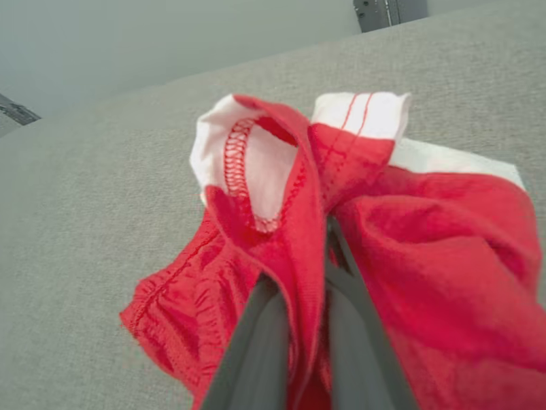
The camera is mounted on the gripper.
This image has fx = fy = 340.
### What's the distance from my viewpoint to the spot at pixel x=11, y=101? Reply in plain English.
Roughly 94.5cm.

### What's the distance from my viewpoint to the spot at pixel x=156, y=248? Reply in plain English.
Roughly 24.0cm.

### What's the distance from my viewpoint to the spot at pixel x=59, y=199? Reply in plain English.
Roughly 33.1cm.

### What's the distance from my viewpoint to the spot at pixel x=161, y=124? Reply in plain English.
Roughly 32.0cm.

